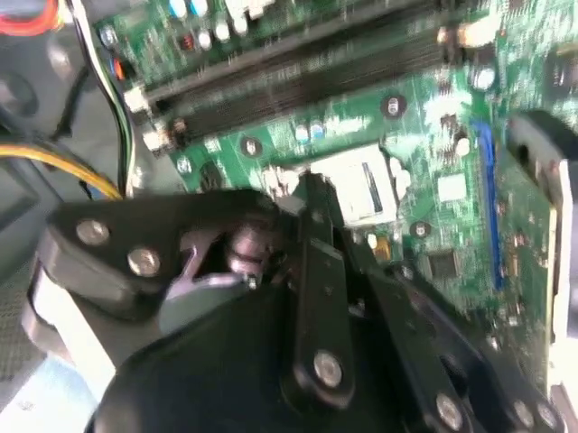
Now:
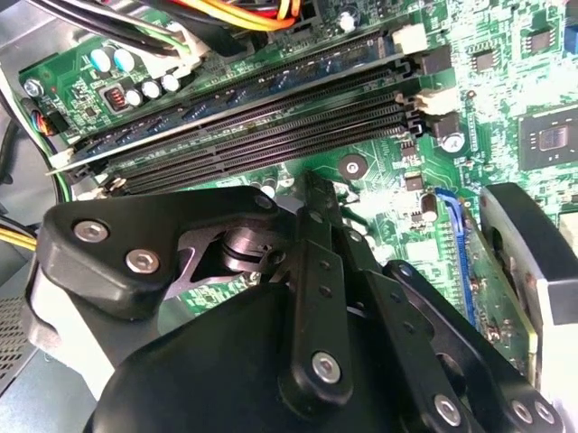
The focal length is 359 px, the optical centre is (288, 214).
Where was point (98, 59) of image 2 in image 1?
[176, 5]
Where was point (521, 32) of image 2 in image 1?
out of view
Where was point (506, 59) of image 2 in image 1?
[534, 0]
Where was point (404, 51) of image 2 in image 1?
out of view
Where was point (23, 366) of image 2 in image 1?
hidden
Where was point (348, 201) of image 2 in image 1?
[386, 141]
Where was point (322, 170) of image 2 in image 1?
[365, 110]
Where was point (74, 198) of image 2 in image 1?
[133, 145]
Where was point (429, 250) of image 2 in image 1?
[458, 187]
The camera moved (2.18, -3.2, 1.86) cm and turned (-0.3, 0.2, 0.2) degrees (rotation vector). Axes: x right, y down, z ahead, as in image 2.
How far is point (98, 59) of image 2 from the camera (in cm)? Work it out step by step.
In image 1: (176, 5)
Lens distortion: small
Without the rotation = (176, 5) rotated by (0.3, -0.2, -0.2) degrees = (174, 3)
Shift in x = 174 - 98 = 76 px
Pixels from centre = 174 - 288 = -114 px
Depth = (focal length · move right - pixels from centre · move ahead) / shift = (359 · 2.18 - (-114) · 1.86) / 76 = (782.62 - (-212.04)) / 76 = 994.66 / 76 = 13.1 cm
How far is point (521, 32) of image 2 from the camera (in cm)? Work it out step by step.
In image 1: out of view, so can't triangulate
Estimated depth ≈ 11.0 cm
